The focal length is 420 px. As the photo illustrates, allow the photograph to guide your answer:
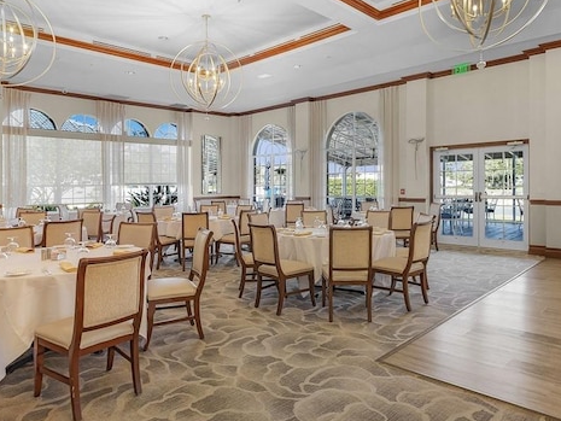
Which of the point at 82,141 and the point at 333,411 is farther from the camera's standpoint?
the point at 82,141

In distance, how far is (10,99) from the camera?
9702 millimetres

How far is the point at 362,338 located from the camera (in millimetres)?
3886

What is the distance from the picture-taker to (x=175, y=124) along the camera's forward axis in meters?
12.7

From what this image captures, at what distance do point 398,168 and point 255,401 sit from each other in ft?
26.4

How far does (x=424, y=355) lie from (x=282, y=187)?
31.7 feet

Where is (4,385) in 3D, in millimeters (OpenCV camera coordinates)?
(-1975, 1248, 3101)

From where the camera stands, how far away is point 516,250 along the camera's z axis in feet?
27.6

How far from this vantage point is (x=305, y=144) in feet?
38.4

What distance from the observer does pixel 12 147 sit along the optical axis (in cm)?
971

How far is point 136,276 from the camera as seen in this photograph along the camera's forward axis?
2.90 m

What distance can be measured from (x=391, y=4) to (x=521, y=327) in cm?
458

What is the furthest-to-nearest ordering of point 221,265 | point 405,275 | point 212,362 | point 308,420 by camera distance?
point 221,265, point 405,275, point 212,362, point 308,420

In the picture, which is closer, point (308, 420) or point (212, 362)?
point (308, 420)

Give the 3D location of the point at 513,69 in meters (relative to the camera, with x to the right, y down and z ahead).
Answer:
(4.69, -2.84, 8.17)

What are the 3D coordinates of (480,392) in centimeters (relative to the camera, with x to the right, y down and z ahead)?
(136, 124, 284)

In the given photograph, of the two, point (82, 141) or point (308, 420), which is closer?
point (308, 420)

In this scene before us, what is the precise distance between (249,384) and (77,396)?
3.62ft

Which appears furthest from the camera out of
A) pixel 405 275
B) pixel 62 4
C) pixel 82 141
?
pixel 82 141

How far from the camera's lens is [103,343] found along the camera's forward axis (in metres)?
2.78

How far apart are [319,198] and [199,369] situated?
338 inches

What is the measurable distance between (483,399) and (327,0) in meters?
4.79

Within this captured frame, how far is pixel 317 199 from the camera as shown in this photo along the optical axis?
11.6 m
